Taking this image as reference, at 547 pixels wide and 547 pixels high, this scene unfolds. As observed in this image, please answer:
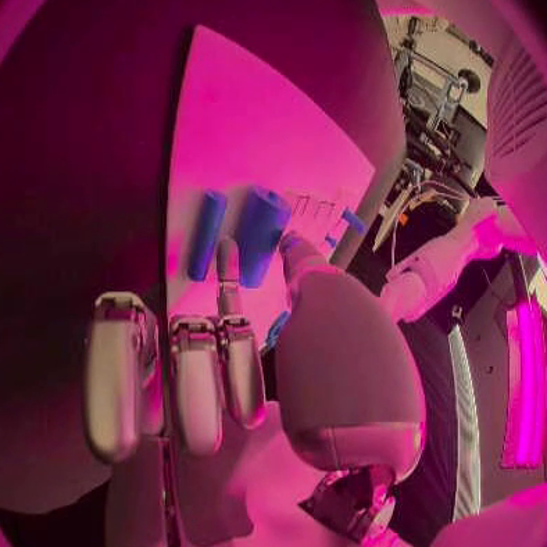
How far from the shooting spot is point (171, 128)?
75mm

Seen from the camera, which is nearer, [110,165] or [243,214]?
[110,165]

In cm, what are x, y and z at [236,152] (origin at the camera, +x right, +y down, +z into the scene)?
(-2.3, -6.3, 11.0)

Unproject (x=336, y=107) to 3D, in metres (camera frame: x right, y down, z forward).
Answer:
(0.063, -0.132, 0.153)

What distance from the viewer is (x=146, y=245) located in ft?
0.321

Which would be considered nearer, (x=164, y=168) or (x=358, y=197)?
(x=164, y=168)

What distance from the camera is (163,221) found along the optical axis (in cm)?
10.0

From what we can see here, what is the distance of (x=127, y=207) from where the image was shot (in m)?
0.078

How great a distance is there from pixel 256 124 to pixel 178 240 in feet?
0.260

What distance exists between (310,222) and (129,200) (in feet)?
0.584

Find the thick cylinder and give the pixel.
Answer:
(264, 229)

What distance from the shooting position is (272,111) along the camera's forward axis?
0.110m

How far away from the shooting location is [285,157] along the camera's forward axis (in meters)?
0.145

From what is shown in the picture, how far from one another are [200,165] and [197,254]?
0.045 meters

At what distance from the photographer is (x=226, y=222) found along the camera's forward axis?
0.138 metres

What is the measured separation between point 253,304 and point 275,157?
16.0cm

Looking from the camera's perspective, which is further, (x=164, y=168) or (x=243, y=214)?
(x=243, y=214)

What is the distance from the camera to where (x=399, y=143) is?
40.3cm
